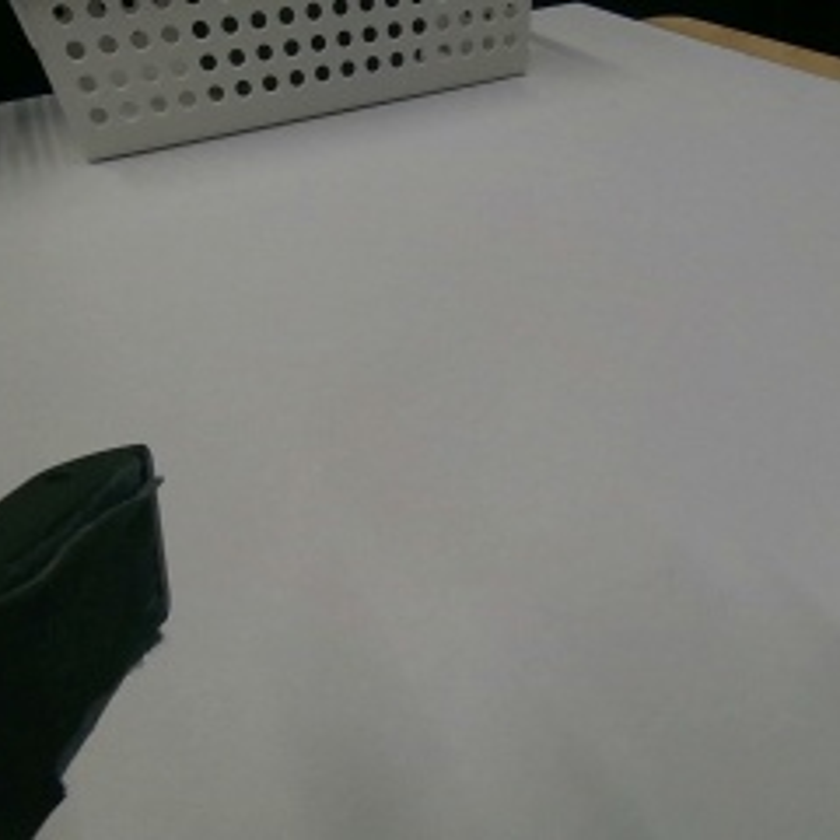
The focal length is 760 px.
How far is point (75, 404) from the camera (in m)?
0.238
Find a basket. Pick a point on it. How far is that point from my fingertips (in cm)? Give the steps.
Where the fingertips would meet: at (527, 463), depth ≈ 11.2 cm
Basket: at (173, 71), depth ≈ 38.4 cm
Ahead = object depth - fingertip depth = 38.4 - 11.2 = 27.2 cm
Right of the fingertips ≈ -15.8 cm
Down from the fingertips ≈ -18.3 cm
Straight-line distance = sqrt(ahead^2 + right^2 + down^2) = sqrt(27.2^2 + (-15.8)^2 + (-18.3)^2) = 36.4 cm
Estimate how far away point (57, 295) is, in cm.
29.0
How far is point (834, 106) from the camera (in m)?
0.414
